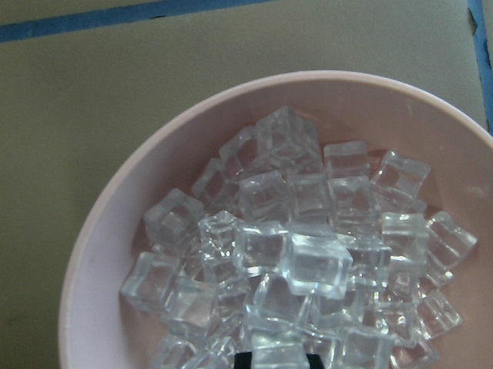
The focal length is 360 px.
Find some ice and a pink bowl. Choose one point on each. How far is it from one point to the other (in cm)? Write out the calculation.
Ice: pixel (146, 288), depth ≈ 17.5 cm
Pink bowl: pixel (384, 111), depth ≈ 15.7 cm
Offset in the image plane ≈ 13.8 cm
Depth offset = 17.5 − 15.7 = 1.8 cm
Distance = √(offset in the image plane² + depth offset²) = √(13.8² + 1.8²) = 13.9 cm
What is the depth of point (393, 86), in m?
0.14
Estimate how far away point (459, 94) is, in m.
0.24
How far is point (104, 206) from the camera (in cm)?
12.8
